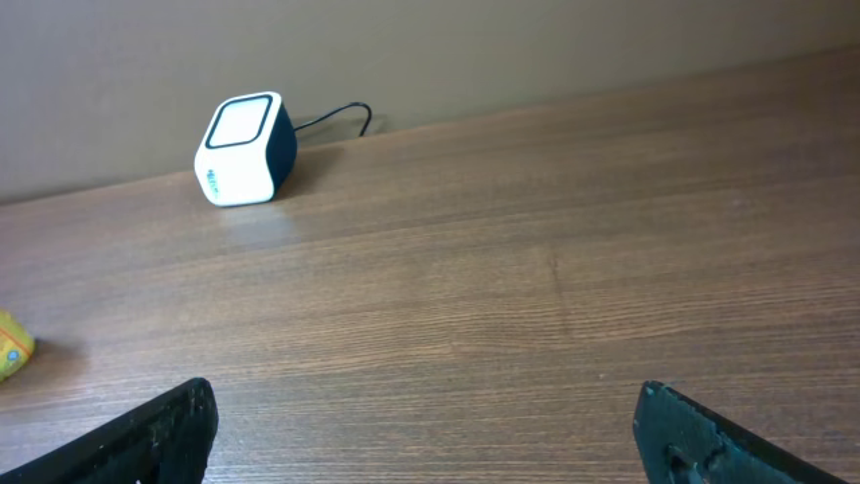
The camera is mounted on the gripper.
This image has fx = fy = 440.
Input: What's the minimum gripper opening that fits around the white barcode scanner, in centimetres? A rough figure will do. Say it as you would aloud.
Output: eleven centimetres
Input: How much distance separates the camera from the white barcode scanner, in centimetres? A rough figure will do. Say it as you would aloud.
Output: forty-seven centimetres
